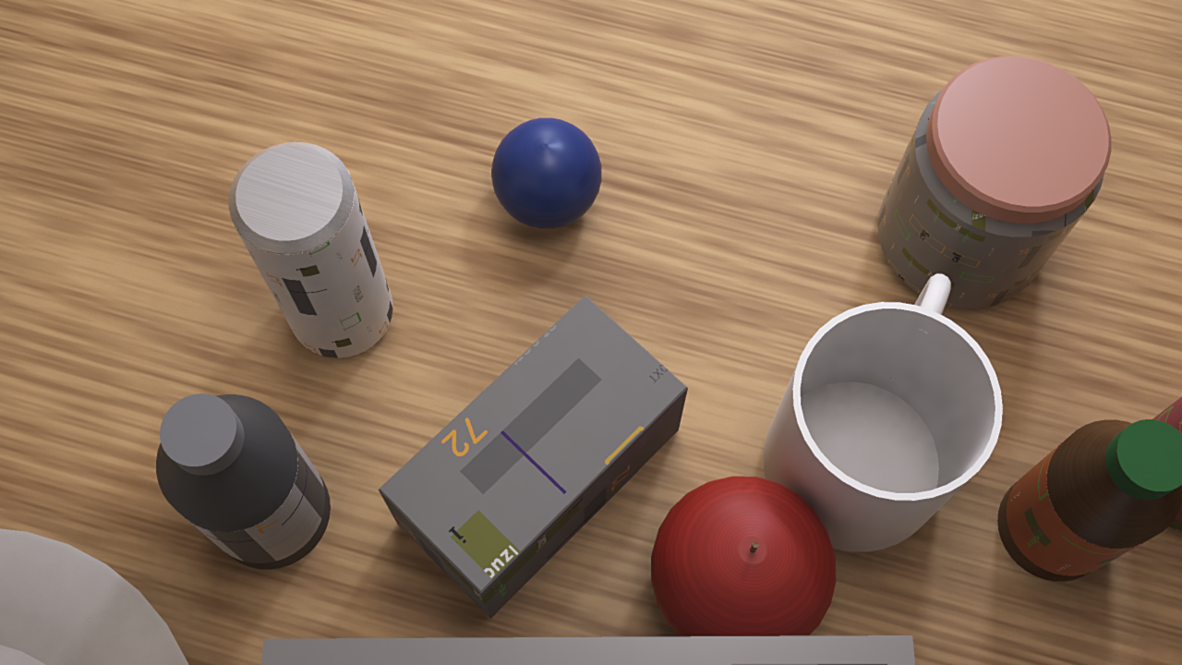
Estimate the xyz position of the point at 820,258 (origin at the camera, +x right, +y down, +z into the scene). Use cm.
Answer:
(12.0, -3.9, 70.1)

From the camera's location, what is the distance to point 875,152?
0.724 metres

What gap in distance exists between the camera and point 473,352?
680mm

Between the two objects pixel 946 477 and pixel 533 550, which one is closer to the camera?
pixel 533 550

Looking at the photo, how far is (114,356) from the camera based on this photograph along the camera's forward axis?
0.678 meters

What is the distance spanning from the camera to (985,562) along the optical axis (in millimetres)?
642

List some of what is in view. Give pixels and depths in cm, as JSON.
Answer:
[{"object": "ball", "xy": [546, 173], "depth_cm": 65.8}, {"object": "jar", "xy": [994, 179], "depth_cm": 59.3}]

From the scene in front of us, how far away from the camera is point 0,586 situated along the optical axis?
624mm

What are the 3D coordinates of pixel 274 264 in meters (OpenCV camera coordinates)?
(-0.135, -0.029, 0.570)

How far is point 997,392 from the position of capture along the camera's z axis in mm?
568

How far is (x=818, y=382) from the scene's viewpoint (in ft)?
2.173

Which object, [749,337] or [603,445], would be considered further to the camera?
[749,337]

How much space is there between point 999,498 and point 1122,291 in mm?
134

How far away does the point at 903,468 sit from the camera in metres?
0.655

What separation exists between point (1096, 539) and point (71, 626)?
460 millimetres

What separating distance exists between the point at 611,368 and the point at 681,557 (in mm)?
91

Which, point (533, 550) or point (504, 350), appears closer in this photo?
point (533, 550)

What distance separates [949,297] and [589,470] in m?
0.216
